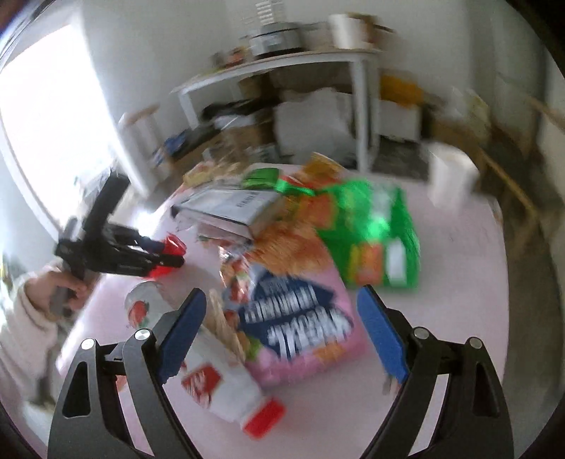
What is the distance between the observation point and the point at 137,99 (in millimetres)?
1168

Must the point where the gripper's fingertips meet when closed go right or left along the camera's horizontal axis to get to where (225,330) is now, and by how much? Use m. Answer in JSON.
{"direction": "left", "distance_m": 0.056}

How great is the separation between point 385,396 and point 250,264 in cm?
21.2

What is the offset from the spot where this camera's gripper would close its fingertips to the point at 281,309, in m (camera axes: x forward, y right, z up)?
(0.084, 0.000, -0.041)

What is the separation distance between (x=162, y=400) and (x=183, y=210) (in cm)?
34.6

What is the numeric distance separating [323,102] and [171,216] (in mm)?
1335

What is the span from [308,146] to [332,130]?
0.207 meters

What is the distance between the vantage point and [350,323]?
7.20 inches

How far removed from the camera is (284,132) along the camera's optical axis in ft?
4.462

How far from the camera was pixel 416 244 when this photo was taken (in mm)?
208

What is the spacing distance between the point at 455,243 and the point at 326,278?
7.79 inches

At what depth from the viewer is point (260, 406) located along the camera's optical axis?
0.457 feet

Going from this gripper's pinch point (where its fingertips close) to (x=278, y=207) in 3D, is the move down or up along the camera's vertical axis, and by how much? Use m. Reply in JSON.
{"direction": "up", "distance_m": 0.071}

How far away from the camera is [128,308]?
0.579 ft

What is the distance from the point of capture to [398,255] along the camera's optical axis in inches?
8.51

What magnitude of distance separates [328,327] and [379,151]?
4.851 ft

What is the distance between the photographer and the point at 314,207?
12.26 inches

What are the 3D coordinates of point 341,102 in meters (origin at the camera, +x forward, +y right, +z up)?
(1.253, 0.417, 0.900)

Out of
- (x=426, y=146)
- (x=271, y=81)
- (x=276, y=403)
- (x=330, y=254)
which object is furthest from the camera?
(x=271, y=81)

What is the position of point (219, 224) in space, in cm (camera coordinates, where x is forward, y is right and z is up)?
(29.5, -8.4, 1.2)

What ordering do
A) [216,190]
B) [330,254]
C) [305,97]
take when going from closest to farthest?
[330,254], [216,190], [305,97]

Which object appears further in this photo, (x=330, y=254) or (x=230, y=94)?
(x=230, y=94)

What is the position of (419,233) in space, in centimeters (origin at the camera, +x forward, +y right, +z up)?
(25.7, 19.2, -0.1)

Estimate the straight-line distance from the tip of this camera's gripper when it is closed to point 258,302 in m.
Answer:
0.107

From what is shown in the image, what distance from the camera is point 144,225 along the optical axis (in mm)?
404

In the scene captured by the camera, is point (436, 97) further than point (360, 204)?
Yes

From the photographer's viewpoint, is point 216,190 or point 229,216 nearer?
point 229,216
